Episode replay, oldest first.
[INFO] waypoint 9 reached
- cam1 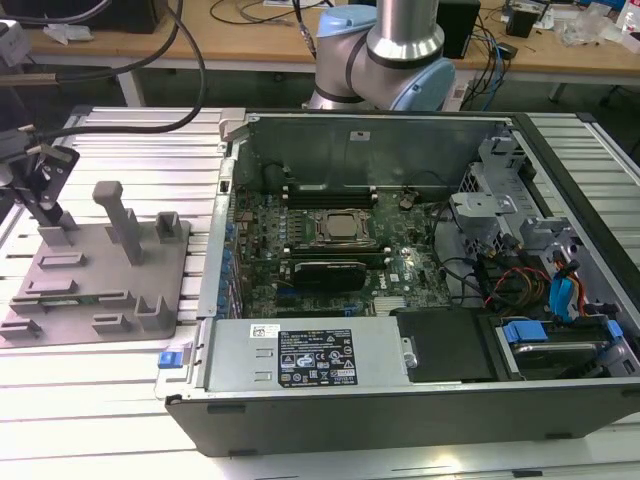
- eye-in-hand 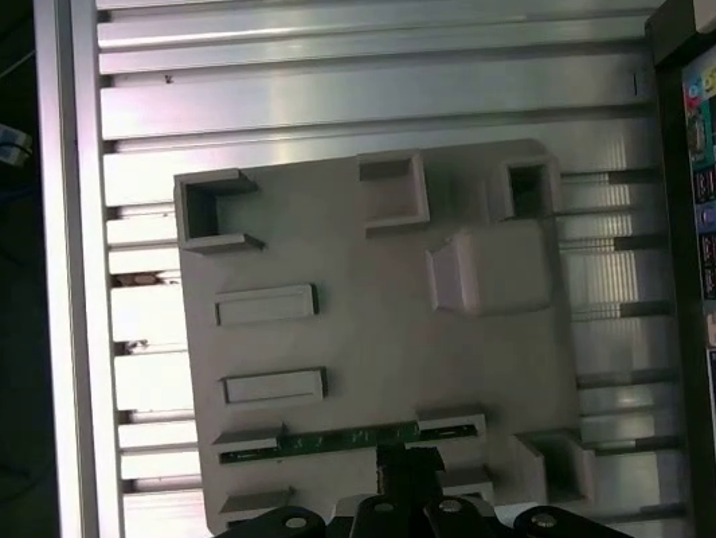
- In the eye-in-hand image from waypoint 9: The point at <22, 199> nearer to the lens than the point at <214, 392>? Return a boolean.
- false
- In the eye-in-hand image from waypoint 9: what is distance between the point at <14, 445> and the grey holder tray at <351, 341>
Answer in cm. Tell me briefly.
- ~114.2 cm
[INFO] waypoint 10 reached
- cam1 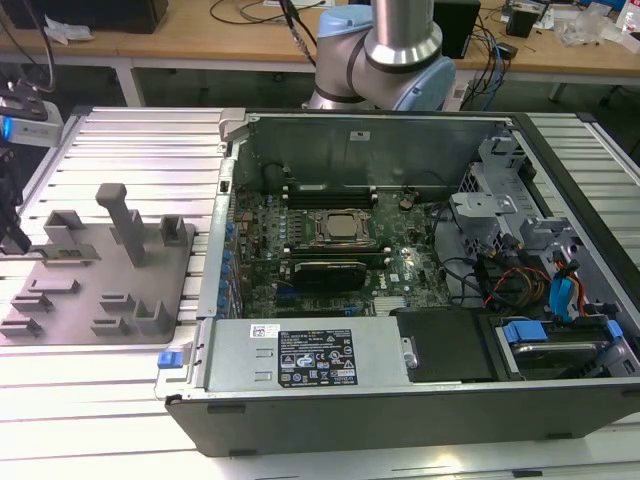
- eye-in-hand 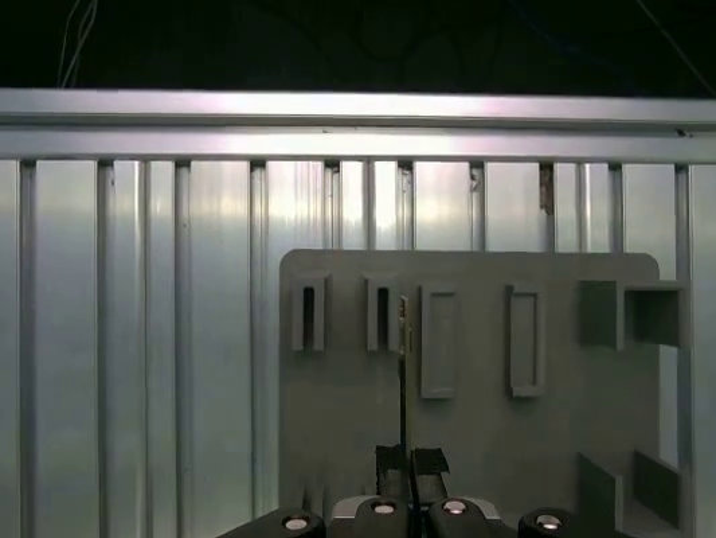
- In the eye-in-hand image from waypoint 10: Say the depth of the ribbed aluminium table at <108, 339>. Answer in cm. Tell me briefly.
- Roughly 28.4 cm.
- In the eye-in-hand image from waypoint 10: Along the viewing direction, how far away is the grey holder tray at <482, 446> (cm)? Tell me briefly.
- Depth: 28.2 cm.
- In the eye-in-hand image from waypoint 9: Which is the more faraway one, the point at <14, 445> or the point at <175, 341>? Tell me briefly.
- the point at <14, 445>
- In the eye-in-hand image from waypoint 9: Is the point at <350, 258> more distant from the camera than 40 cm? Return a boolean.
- false
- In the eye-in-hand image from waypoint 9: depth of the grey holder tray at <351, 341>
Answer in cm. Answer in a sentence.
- Its depth is about 30.2 cm.
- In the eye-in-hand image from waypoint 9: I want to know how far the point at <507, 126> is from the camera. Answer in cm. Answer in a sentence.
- It's about 31.3 cm away.
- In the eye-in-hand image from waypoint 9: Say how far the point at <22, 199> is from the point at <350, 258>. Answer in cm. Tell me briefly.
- Just about 110.9 cm.
